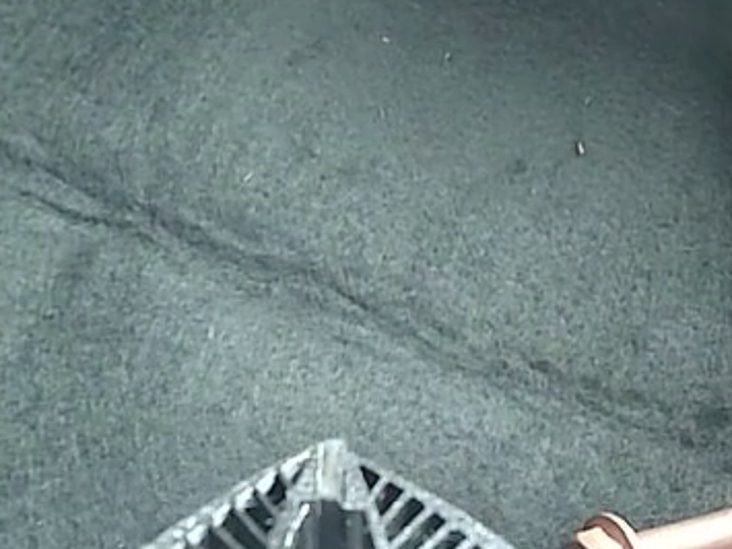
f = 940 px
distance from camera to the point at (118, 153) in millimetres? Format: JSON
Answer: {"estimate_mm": 204}
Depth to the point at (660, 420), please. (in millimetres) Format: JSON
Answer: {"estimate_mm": 202}
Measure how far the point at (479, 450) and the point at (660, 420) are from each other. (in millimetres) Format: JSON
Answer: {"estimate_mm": 45}
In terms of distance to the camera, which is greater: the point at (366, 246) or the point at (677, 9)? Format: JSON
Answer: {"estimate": "point at (677, 9)"}
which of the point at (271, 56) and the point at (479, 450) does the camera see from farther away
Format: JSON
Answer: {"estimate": "point at (271, 56)"}
